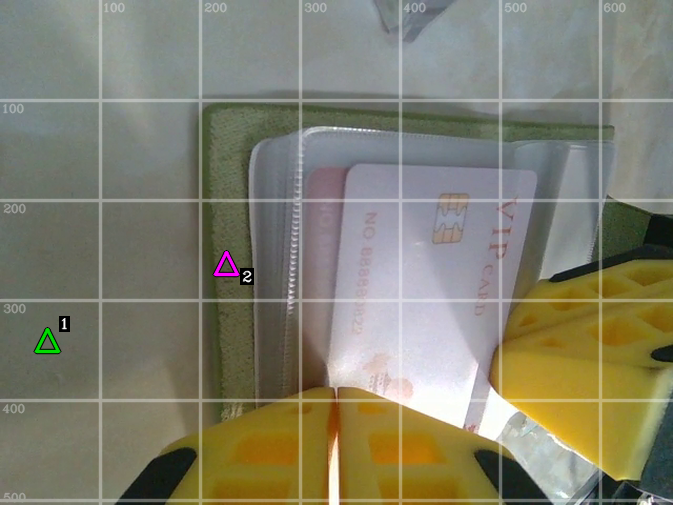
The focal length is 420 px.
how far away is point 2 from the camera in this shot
Roughly 0.076 m from the viewpoint.
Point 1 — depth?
Looks like 0.064 m.
